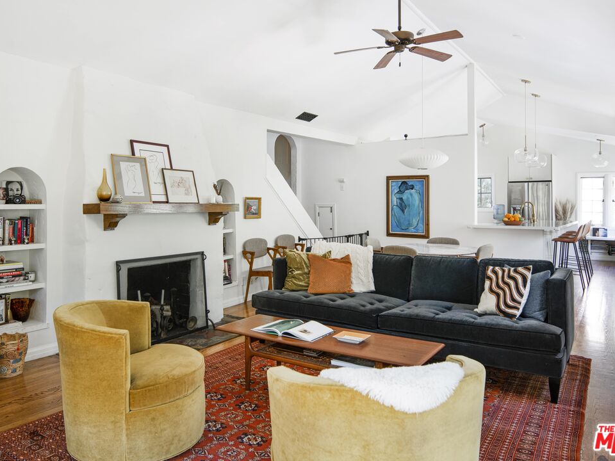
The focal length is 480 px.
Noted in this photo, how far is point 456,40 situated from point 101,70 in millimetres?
4684

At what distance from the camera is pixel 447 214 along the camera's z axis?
8493 mm

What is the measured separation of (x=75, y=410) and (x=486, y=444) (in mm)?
2286

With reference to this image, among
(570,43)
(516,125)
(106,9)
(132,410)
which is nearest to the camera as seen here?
(132,410)

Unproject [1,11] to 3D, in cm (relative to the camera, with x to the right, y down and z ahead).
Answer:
(-229, -164, 354)

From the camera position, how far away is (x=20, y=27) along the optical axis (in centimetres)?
374

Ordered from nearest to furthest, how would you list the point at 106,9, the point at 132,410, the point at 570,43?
the point at 132,410 < the point at 106,9 < the point at 570,43

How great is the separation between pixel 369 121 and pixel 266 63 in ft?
11.7

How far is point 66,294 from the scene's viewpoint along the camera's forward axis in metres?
4.50

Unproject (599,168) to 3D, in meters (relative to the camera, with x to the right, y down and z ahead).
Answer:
(6.78, -1.45, 11.22)

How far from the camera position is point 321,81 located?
6578 mm

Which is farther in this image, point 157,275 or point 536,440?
point 157,275

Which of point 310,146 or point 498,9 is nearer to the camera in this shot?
point 498,9

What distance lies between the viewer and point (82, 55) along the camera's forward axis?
428 centimetres

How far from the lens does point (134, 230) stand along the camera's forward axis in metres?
4.77

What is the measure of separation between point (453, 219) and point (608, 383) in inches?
196

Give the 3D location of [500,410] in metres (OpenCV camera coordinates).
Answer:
(1.27, 1.19, 3.18)

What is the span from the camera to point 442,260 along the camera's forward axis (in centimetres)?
463

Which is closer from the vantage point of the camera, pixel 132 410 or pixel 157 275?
pixel 132 410

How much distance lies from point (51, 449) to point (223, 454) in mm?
995

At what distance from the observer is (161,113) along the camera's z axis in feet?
16.8

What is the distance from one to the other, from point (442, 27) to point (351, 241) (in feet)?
13.6

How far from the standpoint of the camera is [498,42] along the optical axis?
5633 mm
